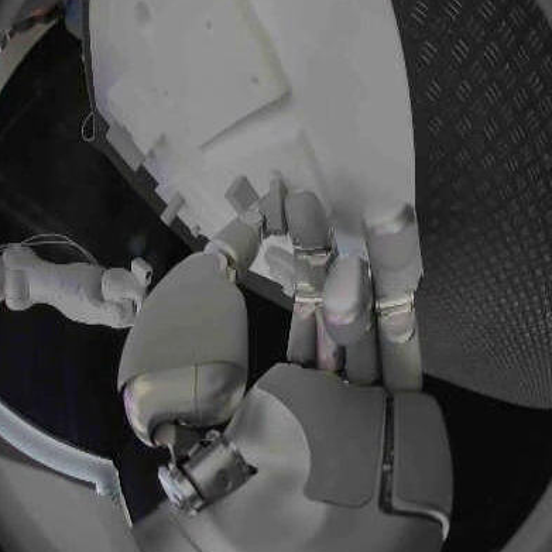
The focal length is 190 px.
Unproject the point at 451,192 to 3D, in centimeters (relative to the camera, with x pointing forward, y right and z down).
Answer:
(6.7, 8.7, -3.1)

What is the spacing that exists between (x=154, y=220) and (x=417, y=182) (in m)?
1.379

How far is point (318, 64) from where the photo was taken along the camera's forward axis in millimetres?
59

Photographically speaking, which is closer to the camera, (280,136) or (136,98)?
(280,136)

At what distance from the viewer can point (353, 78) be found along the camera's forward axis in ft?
0.185

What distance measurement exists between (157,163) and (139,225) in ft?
3.519

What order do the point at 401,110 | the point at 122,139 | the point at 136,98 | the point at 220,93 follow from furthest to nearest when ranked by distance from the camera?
1. the point at 122,139
2. the point at 136,98
3. the point at 220,93
4. the point at 401,110

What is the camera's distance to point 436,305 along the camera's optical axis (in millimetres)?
139

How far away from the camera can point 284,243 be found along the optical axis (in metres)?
0.203

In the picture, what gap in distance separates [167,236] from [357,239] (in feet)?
4.571

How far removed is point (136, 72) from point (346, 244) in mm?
209

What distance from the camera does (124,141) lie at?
178 millimetres

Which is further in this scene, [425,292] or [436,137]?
[425,292]

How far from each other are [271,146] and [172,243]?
1418 mm

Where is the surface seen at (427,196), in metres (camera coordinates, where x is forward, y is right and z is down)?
(0.079, 0.080, -0.032)

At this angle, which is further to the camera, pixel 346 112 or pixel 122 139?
pixel 122 139

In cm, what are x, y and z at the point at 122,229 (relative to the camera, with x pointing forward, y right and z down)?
(94.3, -93.9, -20.6)

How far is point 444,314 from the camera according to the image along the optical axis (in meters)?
0.141

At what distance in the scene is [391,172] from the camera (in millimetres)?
79

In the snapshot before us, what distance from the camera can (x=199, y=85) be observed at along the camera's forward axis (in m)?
0.085

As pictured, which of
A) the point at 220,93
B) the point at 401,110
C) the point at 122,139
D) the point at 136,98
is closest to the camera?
the point at 401,110

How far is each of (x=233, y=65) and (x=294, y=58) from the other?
29 mm

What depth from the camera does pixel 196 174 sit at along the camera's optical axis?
0.184 meters
